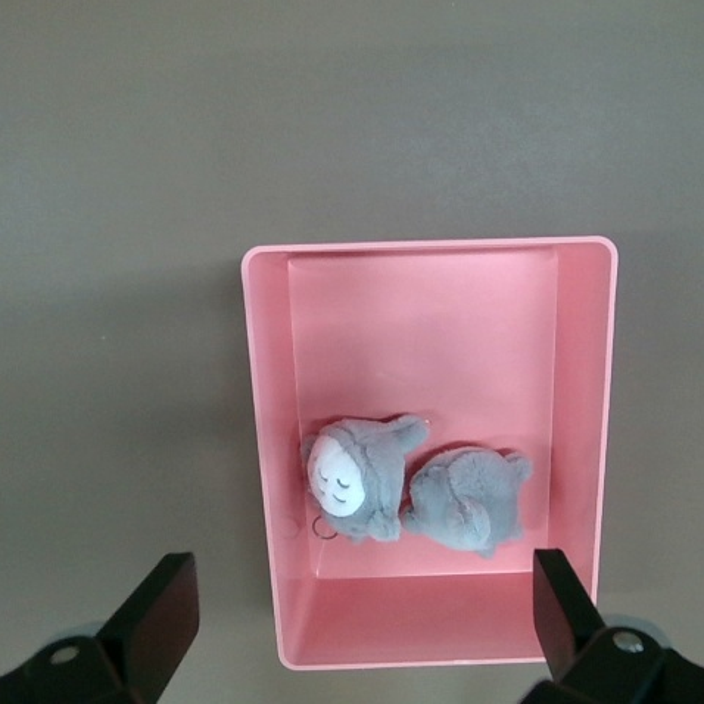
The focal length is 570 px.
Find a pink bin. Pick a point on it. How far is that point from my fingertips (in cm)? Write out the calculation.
Where the fingertips would meet: pixel (364, 560), depth ≈ 16.4 cm
Pink bin: pixel (482, 336), depth ≈ 47.6 cm
Ahead = object depth − fingertip depth = 47.6 − 16.4 = 31.2 cm
Right of the fingertips ≈ 7.7 cm
Down from the fingertips ≈ -7.3 cm
Straight-line distance = √(ahead² + right² + down²) = √(31.2² + 7.7² + (-7.3)²) = 33.0 cm
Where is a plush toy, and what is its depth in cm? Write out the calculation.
Position in the image: (463, 494)
Edge pixels: (410, 489), (517, 508)
Apparent span = √((517 − 410)² + (508 − 489)²) = 109 px
Physical span ≈ 8.7 cm
Distance = focal length × physical span ÷ apparent span = 570 × 8.7 ÷ 109 = 45.5 cm
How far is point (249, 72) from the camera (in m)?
0.426
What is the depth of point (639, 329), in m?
0.476
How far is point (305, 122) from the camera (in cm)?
43.5
